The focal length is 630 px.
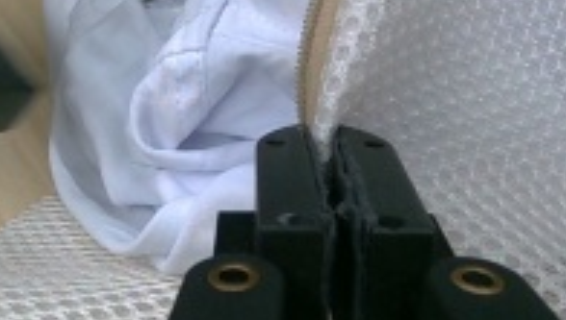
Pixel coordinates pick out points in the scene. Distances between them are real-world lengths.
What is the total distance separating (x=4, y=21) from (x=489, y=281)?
0.24 m

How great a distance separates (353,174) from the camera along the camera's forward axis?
3.56 inches

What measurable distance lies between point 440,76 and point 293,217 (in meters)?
0.07

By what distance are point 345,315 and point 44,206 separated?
14.5 centimetres

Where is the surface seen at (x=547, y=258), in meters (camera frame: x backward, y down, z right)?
(-0.148, 0.022, 0.061)

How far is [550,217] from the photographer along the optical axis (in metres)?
0.16

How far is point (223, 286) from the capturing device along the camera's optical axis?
0.07 meters

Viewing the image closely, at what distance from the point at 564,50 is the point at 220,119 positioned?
9.1cm

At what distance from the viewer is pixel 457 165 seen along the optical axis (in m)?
0.14

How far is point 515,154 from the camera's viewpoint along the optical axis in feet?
0.51

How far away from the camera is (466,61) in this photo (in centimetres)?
14.4

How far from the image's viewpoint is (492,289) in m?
0.07

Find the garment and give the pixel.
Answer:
(180, 87)

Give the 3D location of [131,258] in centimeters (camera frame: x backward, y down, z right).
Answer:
(-17.7, 2.8, -4.3)

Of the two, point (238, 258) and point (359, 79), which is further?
point (359, 79)

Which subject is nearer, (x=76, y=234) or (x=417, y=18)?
(x=417, y=18)

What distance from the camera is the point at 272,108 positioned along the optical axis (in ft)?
0.55

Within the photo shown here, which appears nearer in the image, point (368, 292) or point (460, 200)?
point (368, 292)
